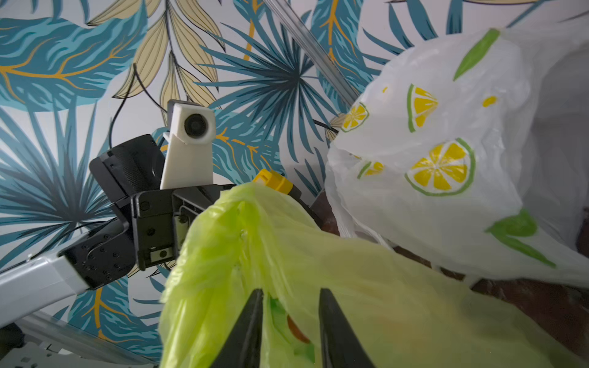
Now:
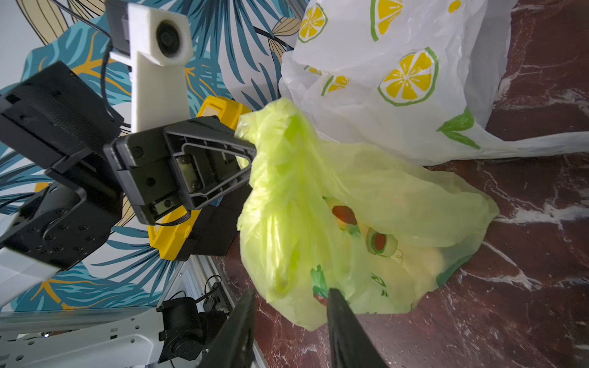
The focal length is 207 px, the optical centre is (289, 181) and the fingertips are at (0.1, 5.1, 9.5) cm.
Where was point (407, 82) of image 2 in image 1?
[437, 172]
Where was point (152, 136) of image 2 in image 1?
[164, 195]
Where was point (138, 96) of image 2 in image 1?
[167, 163]
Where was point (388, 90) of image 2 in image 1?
[416, 178]
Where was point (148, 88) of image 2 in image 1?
[176, 159]
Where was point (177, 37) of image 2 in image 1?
[204, 125]
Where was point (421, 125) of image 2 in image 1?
[464, 223]
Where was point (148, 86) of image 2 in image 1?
[176, 157]
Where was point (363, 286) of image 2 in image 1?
out of view
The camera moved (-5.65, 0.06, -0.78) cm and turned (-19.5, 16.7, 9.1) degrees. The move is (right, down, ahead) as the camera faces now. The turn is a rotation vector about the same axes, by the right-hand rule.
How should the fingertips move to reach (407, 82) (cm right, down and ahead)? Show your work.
In image 1: (437, 172)
Lens distortion: small
With the camera's turn undone = (437, 172) rotated by (19.5, -16.7, -9.1) degrees = (360, 86)
Shift in x = 360 - 407 = -47 px
Pixels from centre = 360 - 289 = 71 px
Depth = (focal length * move right - pixels from centre * move ahead) / shift = (207 * (-5.65) - 71 * (-0.78)) / (-47) = (-1169.55 - (-55.38)) / (-47) = -1114.17 / (-47) = 23.7 cm
Right of the camera ~ 13.5 cm
Down from the camera ~ -10.5 cm
Offset = (right, down, depth) - fingertips = (13.5, -10.5, 23.7) - (0.1, 5.1, 9.5) = (13.4, -15.6, 14.2) cm
Between the fingers? no
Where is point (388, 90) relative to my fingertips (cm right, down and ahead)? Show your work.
In image 1: (416, 178)
Lens distortion: small
With the camera's turn undone = (416, 178) rotated by (19.5, -16.7, -9.1) degrees = (342, 94)
Shift in x = 342 - 388 = -46 px
Pixels from centre = 342 - 289 = 53 px
Depth = (focal length * move right - pixels from centre * move ahead) / shift = (207 * (-5.65) - 53 * (-0.78)) / (-46) = (-1169.55 - (-41.34)) / (-46) = -1128.21 / (-46) = 24.5 cm
Right of the camera ~ 11.7 cm
Down from the camera ~ -10.1 cm
Offset = (right, down, depth) - fingertips = (11.7, -10.1, 24.5) - (0.1, 5.1, 9.5) = (11.6, -15.2, 15.0) cm
Between the fingers? no
